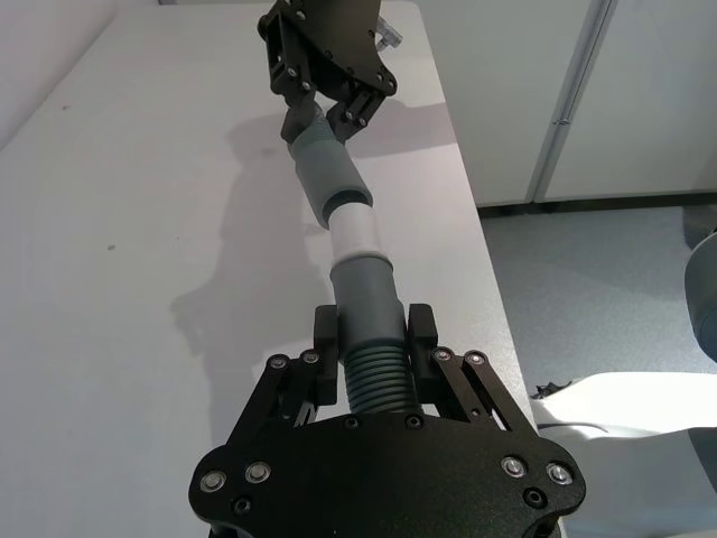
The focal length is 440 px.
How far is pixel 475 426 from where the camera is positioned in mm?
123

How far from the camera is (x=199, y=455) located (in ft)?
0.79

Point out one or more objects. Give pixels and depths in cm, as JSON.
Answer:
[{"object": "wide cuff", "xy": [325, 175], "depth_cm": 21.3}]

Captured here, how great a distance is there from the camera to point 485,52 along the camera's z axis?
87.5 centimetres

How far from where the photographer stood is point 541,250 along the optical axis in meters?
1.16

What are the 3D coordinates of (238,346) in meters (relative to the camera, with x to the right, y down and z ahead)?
(-0.078, 0.049, 0.286)

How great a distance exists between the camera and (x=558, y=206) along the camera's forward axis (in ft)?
4.18

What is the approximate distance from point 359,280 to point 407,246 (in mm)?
167

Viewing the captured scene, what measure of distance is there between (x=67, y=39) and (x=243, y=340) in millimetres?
523

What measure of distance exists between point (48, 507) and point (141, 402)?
0.06 metres

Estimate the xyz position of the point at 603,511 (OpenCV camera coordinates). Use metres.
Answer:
(0.303, 0.296, 0.537)

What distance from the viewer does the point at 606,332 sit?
1001mm

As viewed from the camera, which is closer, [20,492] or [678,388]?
[20,492]

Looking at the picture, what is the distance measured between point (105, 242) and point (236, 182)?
4.61 inches

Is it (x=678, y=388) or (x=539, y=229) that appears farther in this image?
(x=539, y=229)

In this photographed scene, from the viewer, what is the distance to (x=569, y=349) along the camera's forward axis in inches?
38.31

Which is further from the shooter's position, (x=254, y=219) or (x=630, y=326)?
(x=630, y=326)

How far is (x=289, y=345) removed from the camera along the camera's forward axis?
28.6 centimetres
